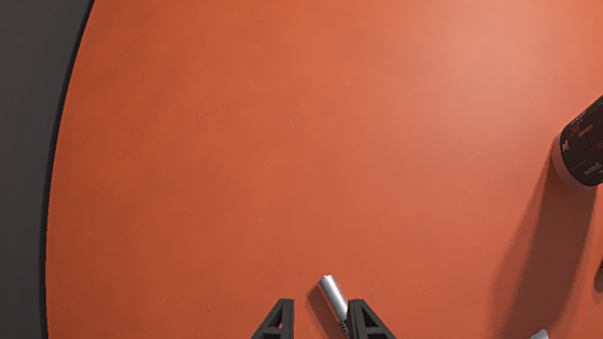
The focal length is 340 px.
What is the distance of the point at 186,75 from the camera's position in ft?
1.064

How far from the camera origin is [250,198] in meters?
0.277

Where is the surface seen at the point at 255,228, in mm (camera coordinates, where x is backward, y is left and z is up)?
(-269, 36, -47)

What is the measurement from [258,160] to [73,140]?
21.7cm

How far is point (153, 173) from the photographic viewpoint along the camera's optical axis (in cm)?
29.4

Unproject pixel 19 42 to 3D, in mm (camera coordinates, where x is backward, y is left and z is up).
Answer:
(-316, 361, 162)

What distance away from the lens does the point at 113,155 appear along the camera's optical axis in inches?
12.04

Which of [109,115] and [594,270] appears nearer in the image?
[594,270]

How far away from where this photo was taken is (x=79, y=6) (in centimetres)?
44.0

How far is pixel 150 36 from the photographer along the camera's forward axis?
1.151 feet

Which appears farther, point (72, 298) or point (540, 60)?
point (540, 60)

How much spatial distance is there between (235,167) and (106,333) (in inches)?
7.67

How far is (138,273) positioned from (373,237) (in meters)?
0.200

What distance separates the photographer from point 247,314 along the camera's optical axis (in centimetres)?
24.8

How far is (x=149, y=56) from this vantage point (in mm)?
340

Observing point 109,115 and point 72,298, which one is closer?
point 72,298

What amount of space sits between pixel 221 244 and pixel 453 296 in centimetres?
18.8

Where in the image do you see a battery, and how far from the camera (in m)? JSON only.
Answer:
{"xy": [335, 300], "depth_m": 0.231}
